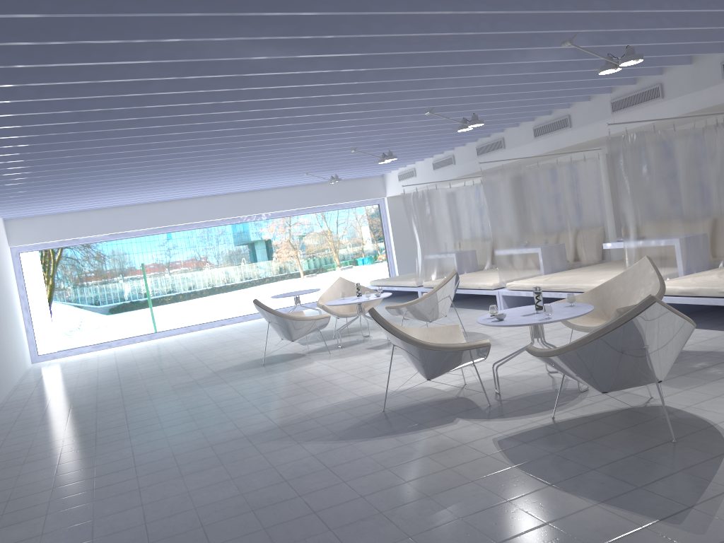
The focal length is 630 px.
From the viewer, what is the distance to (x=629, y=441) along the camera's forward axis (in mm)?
3280

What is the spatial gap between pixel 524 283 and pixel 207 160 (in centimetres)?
413

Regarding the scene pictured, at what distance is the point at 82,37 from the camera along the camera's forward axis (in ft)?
10.3

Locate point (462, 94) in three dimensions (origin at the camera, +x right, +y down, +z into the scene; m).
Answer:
(0.97, -1.70, 6.03)

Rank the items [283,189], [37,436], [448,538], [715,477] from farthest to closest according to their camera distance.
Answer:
[283,189] > [37,436] > [715,477] > [448,538]

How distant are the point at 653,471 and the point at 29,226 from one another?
34.3ft

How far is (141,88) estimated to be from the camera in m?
4.24

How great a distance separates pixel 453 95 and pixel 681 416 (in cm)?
362

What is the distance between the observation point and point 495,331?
6.96 m

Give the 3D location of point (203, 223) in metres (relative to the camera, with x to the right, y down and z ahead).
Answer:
(-2.98, -0.90, 11.76)

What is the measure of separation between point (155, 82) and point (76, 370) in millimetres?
6150

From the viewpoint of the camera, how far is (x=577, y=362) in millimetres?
3392

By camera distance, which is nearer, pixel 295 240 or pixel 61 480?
pixel 61 480

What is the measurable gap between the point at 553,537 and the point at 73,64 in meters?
3.35

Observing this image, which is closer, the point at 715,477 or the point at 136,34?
the point at 715,477

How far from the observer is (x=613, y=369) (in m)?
3.37

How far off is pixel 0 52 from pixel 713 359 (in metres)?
4.96

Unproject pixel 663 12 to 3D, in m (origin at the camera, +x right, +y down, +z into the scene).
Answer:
(2.24, -1.93, 4.66)

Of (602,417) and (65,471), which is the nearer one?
(602,417)

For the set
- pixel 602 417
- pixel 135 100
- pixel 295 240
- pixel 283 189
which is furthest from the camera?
pixel 295 240

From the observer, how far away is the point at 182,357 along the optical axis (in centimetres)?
871

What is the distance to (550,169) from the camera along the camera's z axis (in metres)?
8.49

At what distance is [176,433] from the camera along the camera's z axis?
4810 mm
